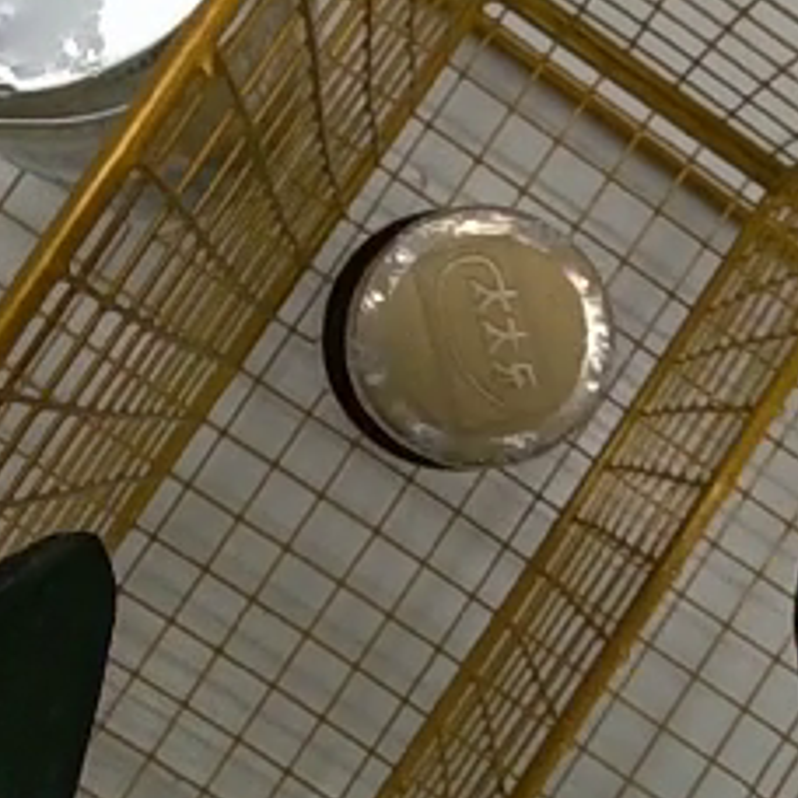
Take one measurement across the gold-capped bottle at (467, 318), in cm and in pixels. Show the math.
Real span ≈ 2.7 cm
Edge pixels: (467, 211), (467, 467)
Span in the image = 467 - 211 = 256 px
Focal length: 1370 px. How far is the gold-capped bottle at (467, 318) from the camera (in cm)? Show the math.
Depth = focal length * real span / span in the image = 1370 * 2.7 / 256 = 14.4 cm
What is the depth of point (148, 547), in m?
0.318
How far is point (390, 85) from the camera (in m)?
0.311
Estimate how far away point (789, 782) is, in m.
0.339
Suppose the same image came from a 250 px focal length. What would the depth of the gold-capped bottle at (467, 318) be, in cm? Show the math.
Depth = focal length * real span / span in the image = 250 * 2.7 / 256 = 2.6 cm
